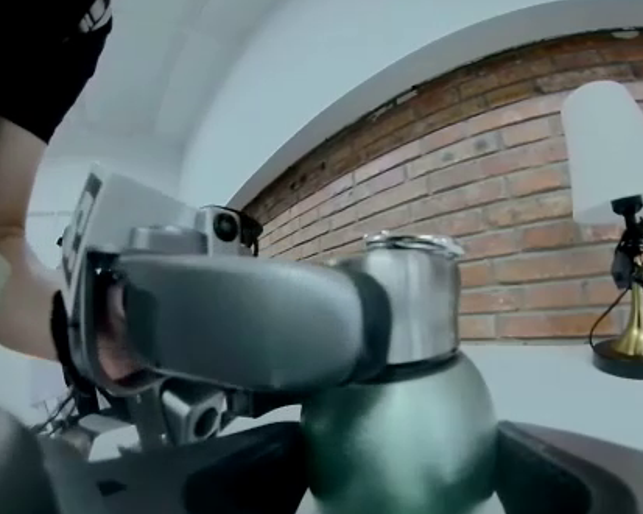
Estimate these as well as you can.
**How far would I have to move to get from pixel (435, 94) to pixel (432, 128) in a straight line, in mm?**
Around 112 mm.

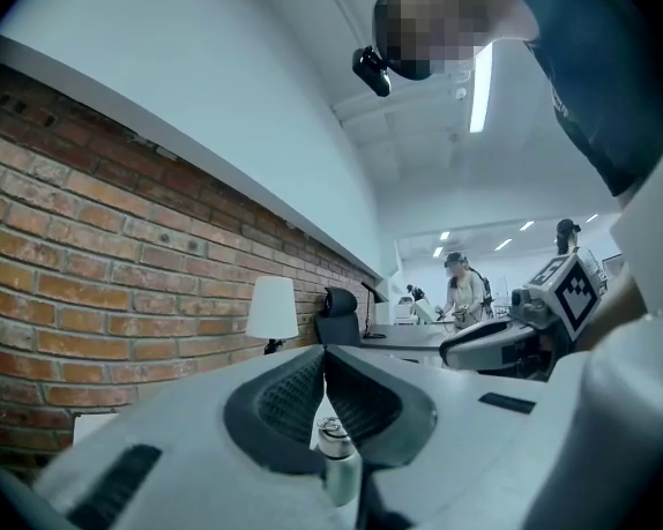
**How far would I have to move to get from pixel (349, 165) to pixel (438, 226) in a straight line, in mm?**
Around 1827 mm.

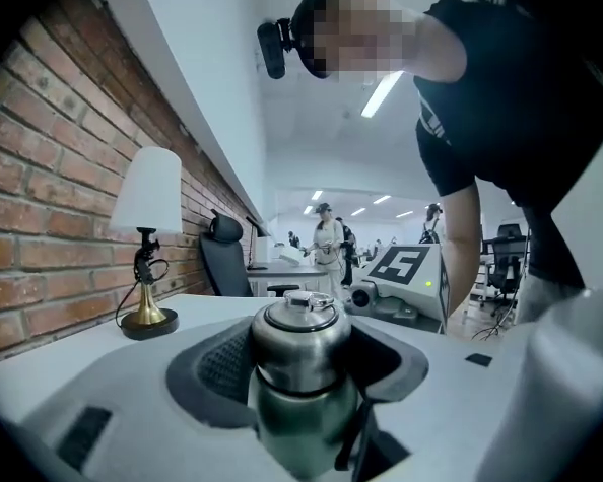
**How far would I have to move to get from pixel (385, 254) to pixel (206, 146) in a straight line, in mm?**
Around 871 mm.

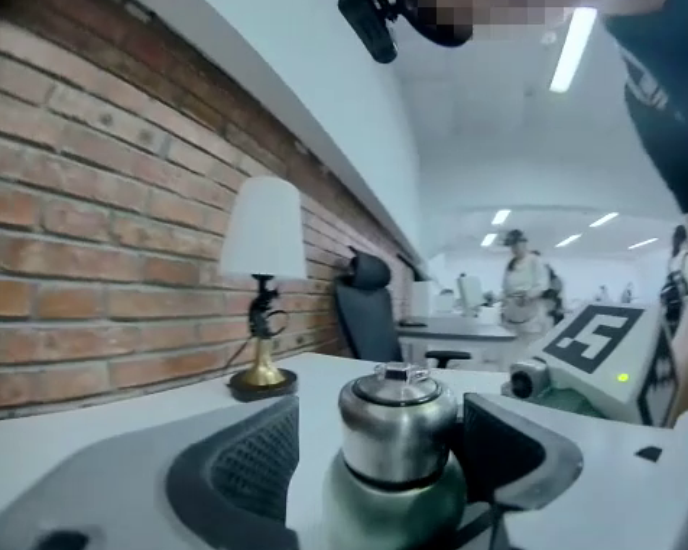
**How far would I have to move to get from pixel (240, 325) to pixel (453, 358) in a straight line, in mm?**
Around 1028 mm.

